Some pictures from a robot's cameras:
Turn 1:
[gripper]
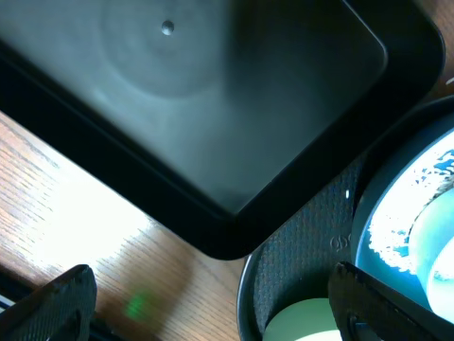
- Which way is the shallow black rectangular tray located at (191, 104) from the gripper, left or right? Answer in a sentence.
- I'd say left.
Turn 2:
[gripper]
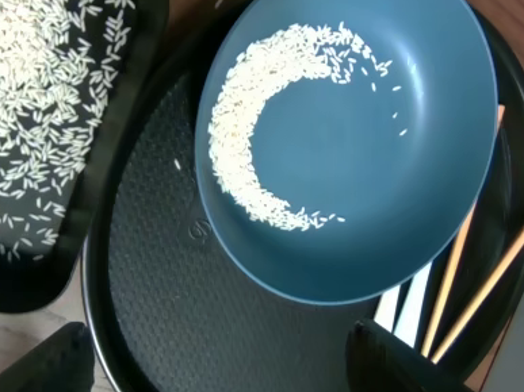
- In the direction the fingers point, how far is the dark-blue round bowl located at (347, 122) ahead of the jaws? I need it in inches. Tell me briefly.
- About 8.7 inches along the axis.
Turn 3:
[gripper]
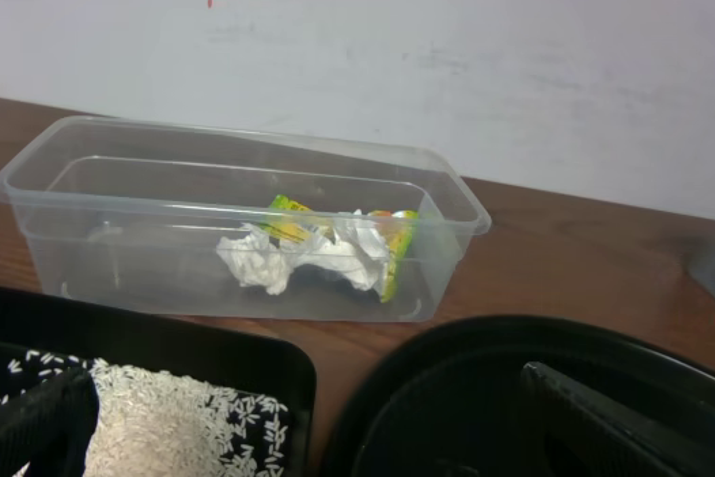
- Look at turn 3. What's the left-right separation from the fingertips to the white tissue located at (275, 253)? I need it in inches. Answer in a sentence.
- It's 0.8 inches left.
